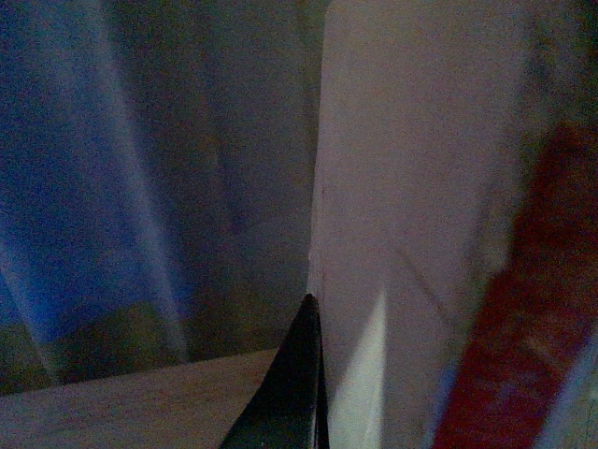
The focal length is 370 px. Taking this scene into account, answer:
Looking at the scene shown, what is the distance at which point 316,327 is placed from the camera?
0.259ft

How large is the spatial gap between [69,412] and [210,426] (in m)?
0.120

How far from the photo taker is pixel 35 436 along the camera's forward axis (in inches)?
10.62

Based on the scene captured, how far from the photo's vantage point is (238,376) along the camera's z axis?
30.9 centimetres

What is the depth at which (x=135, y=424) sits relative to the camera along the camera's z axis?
270mm

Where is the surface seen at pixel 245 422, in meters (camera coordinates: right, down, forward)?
(-0.009, 0.032, 0.061)

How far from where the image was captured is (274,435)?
5.9 centimetres

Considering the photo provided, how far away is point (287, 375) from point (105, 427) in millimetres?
271

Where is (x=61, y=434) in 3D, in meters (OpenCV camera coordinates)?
(-0.172, 0.148, 0.268)

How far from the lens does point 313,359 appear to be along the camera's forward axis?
0.072 m

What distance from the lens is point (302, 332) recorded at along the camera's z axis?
7.8 centimetres

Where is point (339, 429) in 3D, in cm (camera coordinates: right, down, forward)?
(0.8, 4.1, 7.6)

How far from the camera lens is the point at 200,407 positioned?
27.7 cm

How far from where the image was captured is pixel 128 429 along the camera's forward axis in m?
0.266
